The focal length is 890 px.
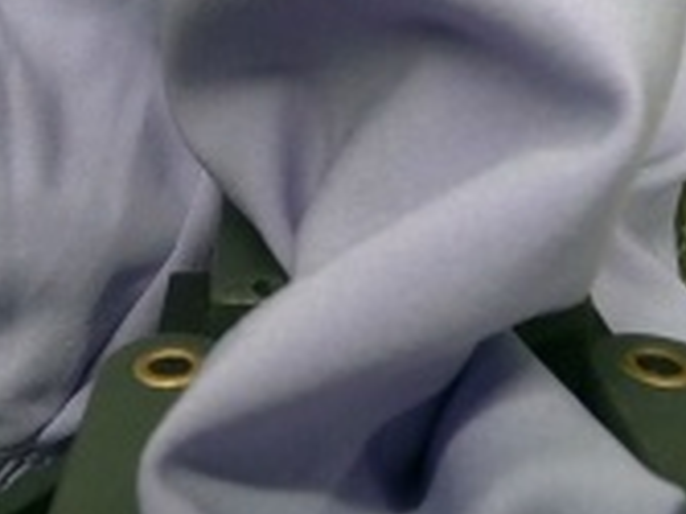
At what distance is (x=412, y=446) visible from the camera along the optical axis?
0.254ft

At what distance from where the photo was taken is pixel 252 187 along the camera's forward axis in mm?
94

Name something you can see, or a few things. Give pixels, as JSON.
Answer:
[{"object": "garment", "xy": [388, 55]}]

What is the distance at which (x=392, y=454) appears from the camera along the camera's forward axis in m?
0.08

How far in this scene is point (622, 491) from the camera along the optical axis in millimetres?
64

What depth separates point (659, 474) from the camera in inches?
2.64

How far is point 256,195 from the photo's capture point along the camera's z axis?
0.308 ft
